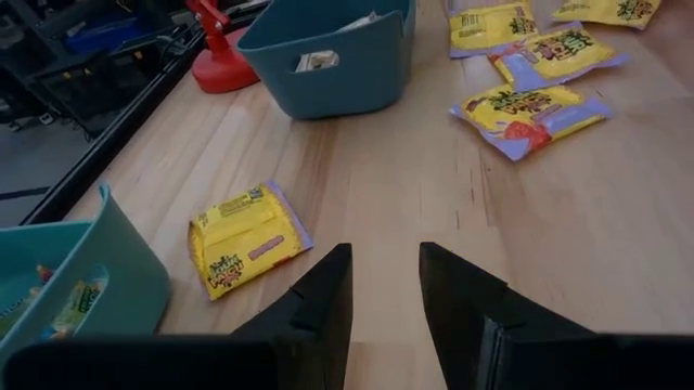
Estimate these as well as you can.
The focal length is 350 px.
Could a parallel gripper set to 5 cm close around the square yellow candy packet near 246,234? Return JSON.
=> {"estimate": false}
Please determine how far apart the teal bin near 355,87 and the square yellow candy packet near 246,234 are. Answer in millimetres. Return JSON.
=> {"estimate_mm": 146}
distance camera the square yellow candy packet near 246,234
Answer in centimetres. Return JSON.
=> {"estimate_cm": 23.7}
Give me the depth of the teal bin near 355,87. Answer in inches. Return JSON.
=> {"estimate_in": 11.3}
